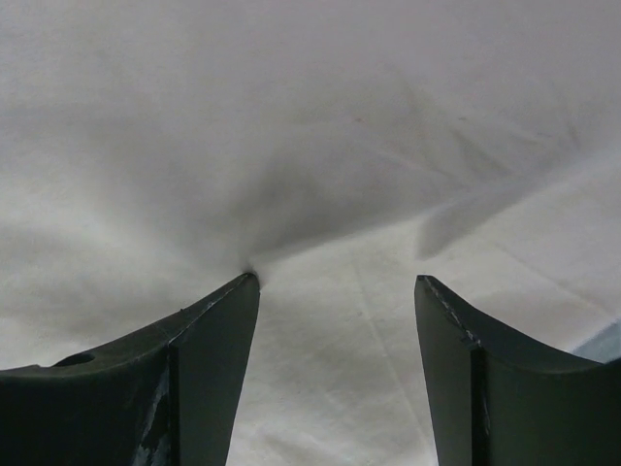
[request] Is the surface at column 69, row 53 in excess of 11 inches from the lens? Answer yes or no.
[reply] No
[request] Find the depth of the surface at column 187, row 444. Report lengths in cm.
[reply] 8.9 centimeters
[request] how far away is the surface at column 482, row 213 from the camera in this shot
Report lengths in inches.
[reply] 6.1 inches
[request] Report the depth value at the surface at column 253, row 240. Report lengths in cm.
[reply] 14.9 centimeters
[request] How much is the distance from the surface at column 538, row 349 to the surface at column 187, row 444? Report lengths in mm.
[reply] 73 millimeters
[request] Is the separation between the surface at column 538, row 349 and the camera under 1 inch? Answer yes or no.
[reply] No
